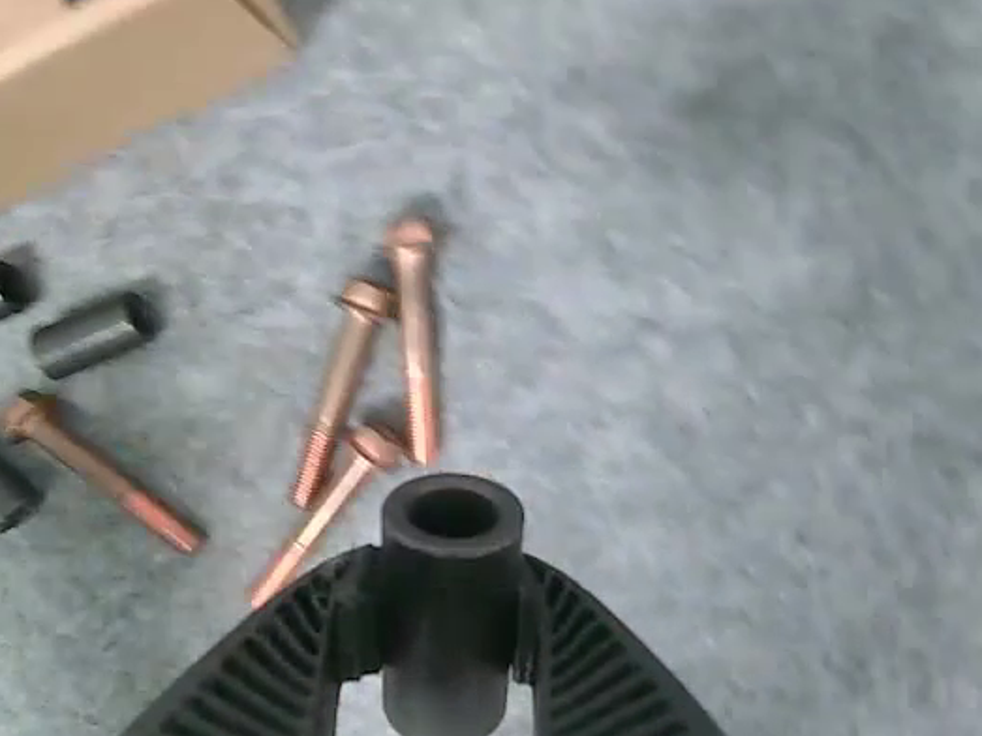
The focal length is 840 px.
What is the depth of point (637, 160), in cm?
25.2
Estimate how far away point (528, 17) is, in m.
0.250
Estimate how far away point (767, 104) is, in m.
0.246
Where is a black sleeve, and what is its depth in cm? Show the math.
Location: (449, 665)
Edges: (388, 610), (521, 612)
Span in pixels = √((521 − 388)² + (612 − 610)²) = 133 px
True span ≈ 1.9 cm
Distance from the camera = focal length × true span / span in pixels = 840 × 1.9 / 133 = 12.0 cm
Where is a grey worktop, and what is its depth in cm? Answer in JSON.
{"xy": [813, 271], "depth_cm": 25.1}
